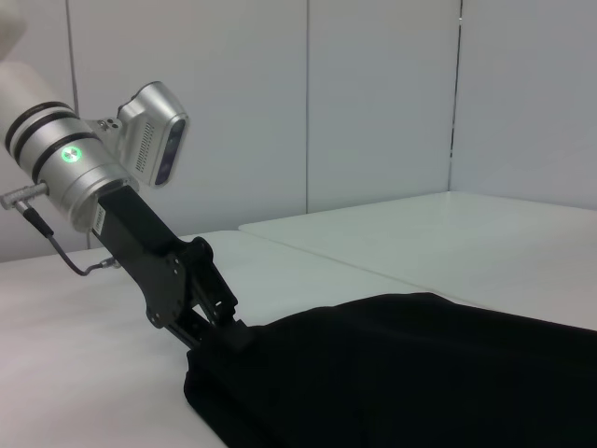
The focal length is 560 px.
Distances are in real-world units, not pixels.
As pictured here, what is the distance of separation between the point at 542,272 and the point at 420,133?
1.975 feet

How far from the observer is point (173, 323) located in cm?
43.7

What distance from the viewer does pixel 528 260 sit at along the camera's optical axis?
740 mm

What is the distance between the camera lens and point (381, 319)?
0.51 meters

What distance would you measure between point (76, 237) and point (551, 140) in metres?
0.90

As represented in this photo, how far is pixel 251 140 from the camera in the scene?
99.2cm

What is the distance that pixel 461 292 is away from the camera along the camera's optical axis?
61.7 cm

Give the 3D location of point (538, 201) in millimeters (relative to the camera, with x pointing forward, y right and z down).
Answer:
(1173, 483, -49)

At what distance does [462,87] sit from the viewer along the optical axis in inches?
49.72

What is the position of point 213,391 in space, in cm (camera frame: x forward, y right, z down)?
(39.7, -6.4, 11.7)

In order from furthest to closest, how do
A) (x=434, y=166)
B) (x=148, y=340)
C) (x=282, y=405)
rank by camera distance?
(x=434, y=166)
(x=148, y=340)
(x=282, y=405)

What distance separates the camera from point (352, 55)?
1086 mm

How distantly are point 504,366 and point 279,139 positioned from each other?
2.239 feet

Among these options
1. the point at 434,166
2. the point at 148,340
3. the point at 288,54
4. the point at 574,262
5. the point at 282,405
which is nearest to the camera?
the point at 282,405

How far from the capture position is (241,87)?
963 mm

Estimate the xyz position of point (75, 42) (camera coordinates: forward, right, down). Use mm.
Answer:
(805, -323, -257)

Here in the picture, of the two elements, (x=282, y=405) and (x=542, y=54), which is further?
(x=542, y=54)

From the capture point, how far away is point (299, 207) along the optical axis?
3.545ft

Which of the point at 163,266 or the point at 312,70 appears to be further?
the point at 312,70

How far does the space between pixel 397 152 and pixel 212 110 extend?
44.3cm

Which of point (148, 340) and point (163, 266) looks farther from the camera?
point (148, 340)

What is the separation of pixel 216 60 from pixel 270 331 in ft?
1.93

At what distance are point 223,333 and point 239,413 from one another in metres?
0.08
